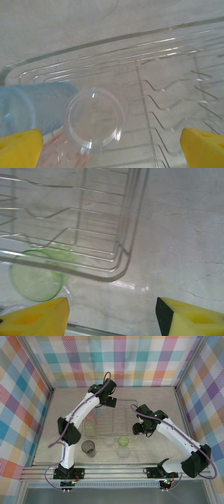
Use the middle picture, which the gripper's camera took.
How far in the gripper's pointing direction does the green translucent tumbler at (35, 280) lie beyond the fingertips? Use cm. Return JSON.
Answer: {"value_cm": 14.9}
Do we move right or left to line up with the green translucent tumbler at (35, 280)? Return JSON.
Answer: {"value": "left"}
